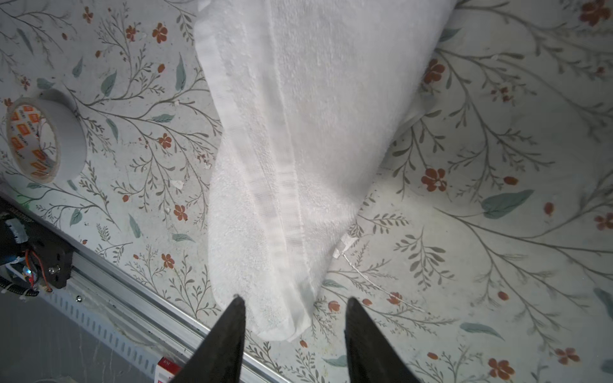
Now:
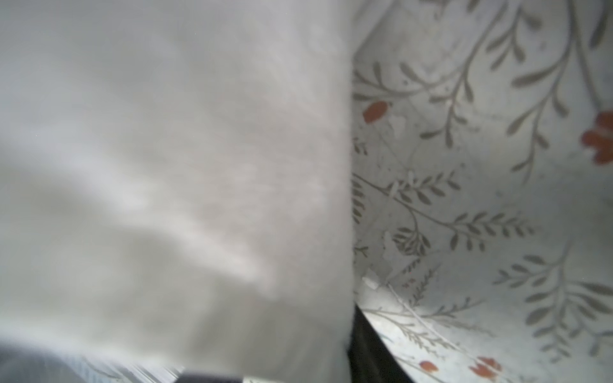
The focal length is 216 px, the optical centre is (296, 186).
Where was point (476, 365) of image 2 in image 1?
[390, 297]
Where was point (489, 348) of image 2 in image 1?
[395, 286]
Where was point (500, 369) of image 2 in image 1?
[401, 298]
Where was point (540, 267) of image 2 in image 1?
[413, 240]
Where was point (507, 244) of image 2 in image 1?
[398, 229]
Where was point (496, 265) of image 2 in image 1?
[394, 240]
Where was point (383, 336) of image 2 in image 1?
[342, 286]
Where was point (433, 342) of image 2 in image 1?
[368, 286]
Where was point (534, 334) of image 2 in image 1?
[414, 276]
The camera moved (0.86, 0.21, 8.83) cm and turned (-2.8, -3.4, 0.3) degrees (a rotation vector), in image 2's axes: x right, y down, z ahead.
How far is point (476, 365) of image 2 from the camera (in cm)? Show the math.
Match in image 1: (390, 297)
Lens distortion: small, but non-square pixels can throw off triangulation
Estimated depth: about 10.5 cm
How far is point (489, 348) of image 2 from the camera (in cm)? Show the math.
Match in image 1: (395, 286)
Lens distortion: small, but non-square pixels can throw off triangulation
Estimated depth: about 10.2 cm
